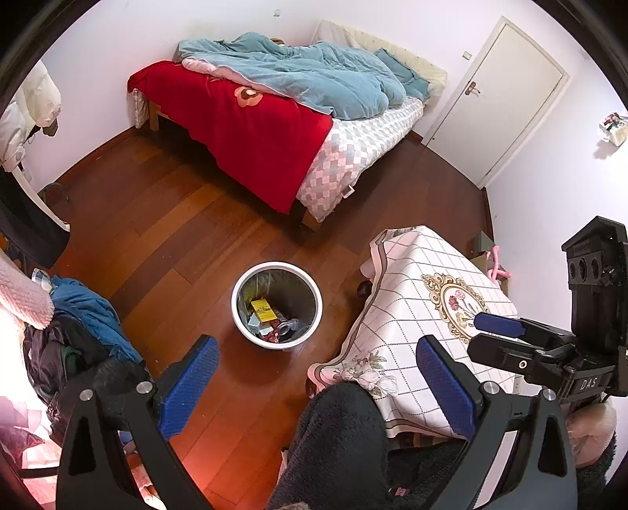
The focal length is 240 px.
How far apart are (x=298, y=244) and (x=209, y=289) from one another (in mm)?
427

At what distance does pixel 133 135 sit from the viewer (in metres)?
1.087

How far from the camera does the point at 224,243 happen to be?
3.104 ft

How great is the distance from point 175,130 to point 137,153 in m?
0.319

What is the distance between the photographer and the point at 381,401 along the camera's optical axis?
1.333ft

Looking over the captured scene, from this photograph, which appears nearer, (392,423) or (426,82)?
(392,423)

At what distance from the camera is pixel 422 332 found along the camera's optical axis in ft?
1.669

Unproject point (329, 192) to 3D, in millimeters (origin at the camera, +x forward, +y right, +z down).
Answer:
(829, 45, -262)

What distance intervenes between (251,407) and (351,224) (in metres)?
0.958

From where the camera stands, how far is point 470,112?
1723 millimetres

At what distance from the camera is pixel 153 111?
1.063m

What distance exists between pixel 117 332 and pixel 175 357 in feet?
0.720

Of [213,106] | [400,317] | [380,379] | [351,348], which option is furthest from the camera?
[213,106]

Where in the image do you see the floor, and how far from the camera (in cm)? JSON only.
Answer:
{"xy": [157, 220], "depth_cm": 89.1}

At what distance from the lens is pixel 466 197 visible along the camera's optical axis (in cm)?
197.5

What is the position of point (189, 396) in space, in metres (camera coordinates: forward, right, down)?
(0.079, -0.052, 0.054)

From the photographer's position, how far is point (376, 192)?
1445mm

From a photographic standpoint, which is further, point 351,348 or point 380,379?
point 351,348
